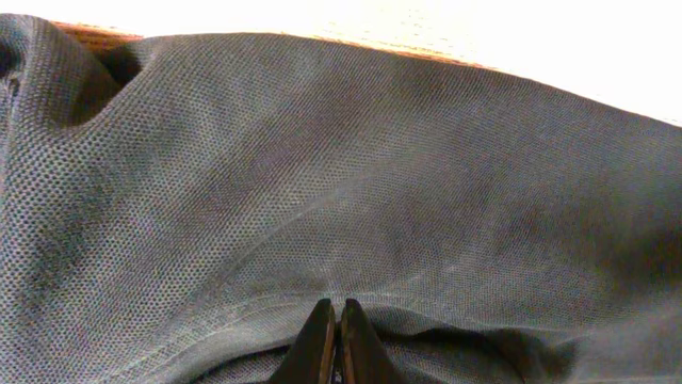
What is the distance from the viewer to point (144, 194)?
79 millimetres

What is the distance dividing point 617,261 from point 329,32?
14.3cm

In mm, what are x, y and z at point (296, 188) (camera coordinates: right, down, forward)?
(-12, -1, 92)

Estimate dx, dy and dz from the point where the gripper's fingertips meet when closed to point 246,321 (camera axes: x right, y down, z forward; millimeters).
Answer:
(-26, 3, 2)

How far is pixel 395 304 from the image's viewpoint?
4.47 inches

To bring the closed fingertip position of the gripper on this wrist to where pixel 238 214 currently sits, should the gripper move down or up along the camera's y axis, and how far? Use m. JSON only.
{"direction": "up", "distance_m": 0.028}

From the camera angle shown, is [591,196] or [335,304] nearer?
[335,304]

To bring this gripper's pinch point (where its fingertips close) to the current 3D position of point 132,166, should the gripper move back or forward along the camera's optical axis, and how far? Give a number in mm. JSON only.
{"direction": "back", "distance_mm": 18}

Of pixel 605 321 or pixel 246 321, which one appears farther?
pixel 605 321

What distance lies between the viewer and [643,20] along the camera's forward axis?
11.7 centimetres

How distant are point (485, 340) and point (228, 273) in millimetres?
105

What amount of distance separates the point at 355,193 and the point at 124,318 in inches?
2.56

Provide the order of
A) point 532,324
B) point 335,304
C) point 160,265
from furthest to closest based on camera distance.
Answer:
point 532,324 → point 335,304 → point 160,265

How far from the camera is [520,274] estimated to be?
122 mm

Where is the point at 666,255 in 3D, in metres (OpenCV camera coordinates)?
(0.139, 0.027, 0.147)

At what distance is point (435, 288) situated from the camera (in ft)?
0.376

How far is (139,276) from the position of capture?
0.079m

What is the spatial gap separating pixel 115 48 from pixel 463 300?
131 millimetres

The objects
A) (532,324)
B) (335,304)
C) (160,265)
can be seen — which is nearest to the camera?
(160,265)

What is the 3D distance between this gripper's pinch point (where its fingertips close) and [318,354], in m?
0.031

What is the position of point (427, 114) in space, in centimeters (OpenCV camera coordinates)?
(2.7, -2.4, 10.8)

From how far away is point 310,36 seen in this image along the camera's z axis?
0.327 ft

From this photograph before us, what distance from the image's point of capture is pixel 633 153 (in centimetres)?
13.8

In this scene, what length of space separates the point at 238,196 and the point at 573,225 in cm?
12.6

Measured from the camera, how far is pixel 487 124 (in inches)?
4.65

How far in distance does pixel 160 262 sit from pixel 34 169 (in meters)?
0.031
